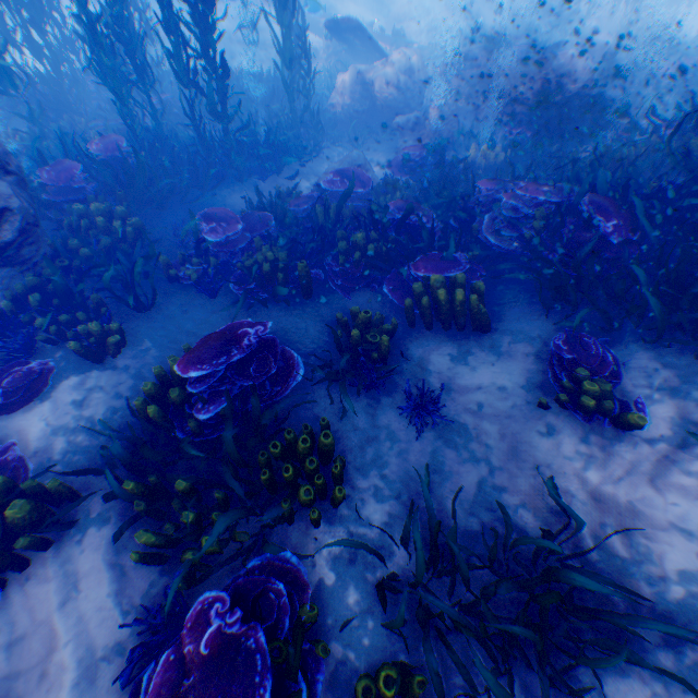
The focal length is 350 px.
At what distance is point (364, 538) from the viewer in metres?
3.59

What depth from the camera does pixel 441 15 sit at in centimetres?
2720

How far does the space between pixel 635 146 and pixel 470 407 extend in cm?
684

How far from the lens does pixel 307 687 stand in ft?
8.45

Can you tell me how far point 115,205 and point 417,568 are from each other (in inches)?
321

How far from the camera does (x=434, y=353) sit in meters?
5.04

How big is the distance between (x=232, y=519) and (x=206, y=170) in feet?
27.7

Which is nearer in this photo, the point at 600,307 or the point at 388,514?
the point at 388,514

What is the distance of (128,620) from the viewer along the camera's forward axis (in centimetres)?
314

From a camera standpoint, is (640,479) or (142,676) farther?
(640,479)

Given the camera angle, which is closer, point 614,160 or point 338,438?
point 338,438

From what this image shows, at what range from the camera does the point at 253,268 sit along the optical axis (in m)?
5.63

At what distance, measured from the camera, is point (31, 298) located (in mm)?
5324

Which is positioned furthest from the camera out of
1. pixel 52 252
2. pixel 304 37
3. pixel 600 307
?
pixel 304 37

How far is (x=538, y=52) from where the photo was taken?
55.9 ft

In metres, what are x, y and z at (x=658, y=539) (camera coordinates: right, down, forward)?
(2.83, 1.74, 3.19)

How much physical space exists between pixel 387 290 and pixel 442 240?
1.23 m

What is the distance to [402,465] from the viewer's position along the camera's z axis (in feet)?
13.4

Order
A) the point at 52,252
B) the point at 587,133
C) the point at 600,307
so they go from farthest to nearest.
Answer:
1. the point at 587,133
2. the point at 52,252
3. the point at 600,307

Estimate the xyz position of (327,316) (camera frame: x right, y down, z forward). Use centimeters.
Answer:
(-35, -53, 575)

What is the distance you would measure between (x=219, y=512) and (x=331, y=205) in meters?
6.72

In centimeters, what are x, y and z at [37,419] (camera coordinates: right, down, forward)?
(-399, 90, 447)

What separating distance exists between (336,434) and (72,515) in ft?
9.66
